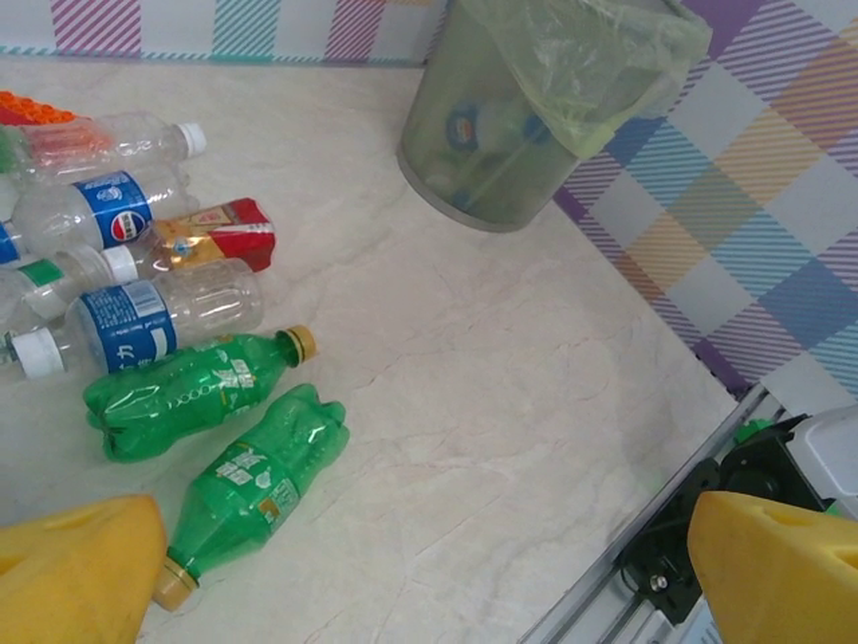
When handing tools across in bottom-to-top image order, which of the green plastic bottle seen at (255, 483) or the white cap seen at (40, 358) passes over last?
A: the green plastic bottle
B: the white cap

B

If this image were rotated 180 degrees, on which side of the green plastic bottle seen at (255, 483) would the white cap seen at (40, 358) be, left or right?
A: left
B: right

B

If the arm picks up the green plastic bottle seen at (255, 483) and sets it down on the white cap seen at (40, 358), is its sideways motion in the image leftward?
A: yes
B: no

A

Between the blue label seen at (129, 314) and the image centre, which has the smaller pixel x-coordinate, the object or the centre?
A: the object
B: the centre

A

